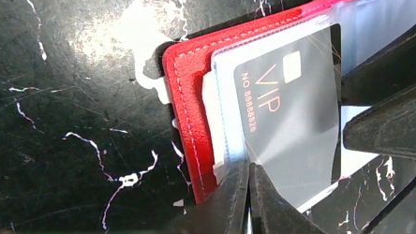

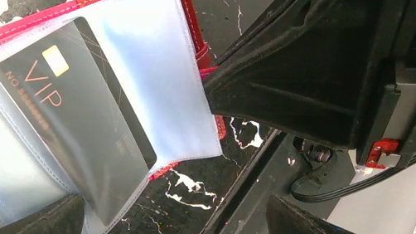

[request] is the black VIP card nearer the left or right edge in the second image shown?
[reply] left
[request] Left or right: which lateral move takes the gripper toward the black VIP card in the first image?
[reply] right
